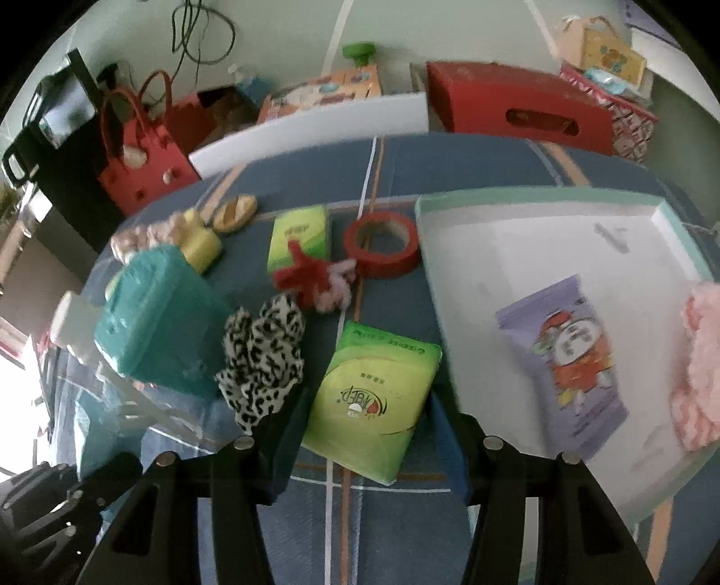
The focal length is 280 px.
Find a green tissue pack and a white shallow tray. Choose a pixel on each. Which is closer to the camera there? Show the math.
Green tissue pack: at (374, 396), depth ≈ 11.4 cm
White shallow tray: at (531, 243), depth ≈ 17.7 cm
Depths: 11.4 < 17.7
Closer: green tissue pack
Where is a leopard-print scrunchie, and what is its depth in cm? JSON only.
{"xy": [263, 356], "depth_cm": 14.5}
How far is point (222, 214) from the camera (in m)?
0.250
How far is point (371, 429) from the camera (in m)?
0.109
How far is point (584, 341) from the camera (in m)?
0.104
